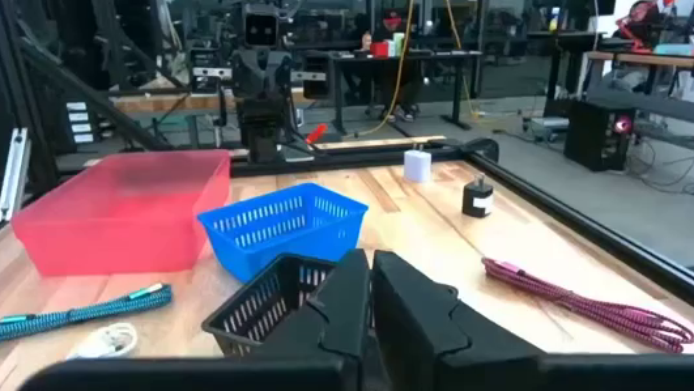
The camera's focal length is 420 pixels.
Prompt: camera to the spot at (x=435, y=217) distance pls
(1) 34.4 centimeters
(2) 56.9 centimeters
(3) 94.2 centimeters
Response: 2

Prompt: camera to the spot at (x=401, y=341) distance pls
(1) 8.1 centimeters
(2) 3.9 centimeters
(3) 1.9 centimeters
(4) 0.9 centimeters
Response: 1

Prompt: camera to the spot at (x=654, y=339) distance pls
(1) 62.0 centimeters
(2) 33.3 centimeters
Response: 2

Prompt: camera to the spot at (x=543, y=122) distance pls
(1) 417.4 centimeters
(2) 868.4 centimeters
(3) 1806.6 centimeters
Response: 1

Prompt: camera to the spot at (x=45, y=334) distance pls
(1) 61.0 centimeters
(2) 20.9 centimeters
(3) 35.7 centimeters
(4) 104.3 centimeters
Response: 3

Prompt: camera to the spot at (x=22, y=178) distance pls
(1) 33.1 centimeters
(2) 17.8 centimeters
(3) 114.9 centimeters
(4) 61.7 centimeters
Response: 4

